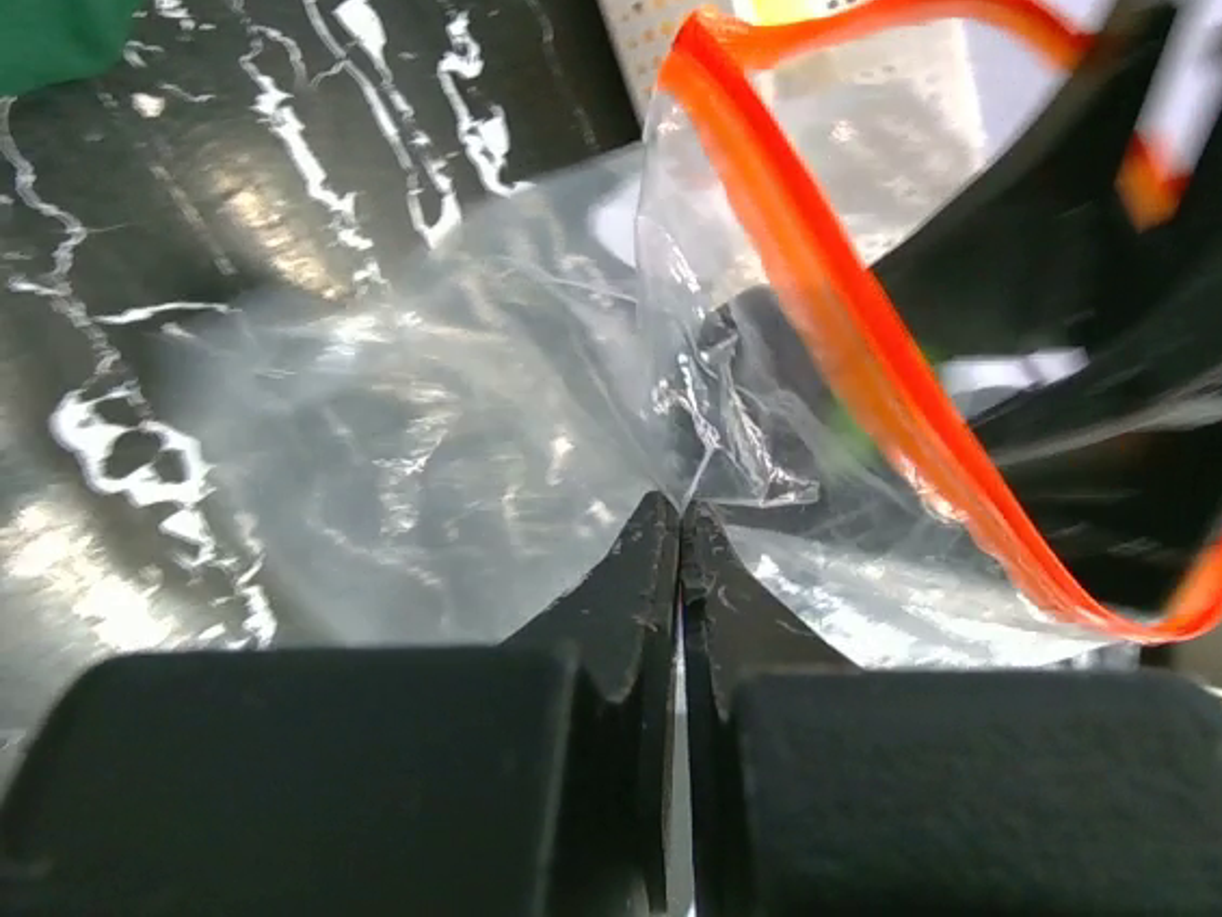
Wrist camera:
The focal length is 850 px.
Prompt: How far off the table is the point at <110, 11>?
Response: 0.7 inches.

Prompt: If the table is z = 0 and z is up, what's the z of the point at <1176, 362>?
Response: 9.5 inches.

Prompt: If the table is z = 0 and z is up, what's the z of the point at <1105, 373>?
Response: 9.0 inches.

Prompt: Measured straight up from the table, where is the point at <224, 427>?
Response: 0.0 inches.

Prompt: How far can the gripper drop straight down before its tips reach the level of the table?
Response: 6.7 inches.

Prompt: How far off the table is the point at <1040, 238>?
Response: 8.0 inches.

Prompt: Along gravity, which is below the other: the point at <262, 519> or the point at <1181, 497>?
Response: The point at <262, 519>.

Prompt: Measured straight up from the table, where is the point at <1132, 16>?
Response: 9.1 inches.

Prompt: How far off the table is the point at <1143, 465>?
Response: 9.1 inches.

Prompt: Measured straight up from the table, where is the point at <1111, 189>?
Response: 8.7 inches.

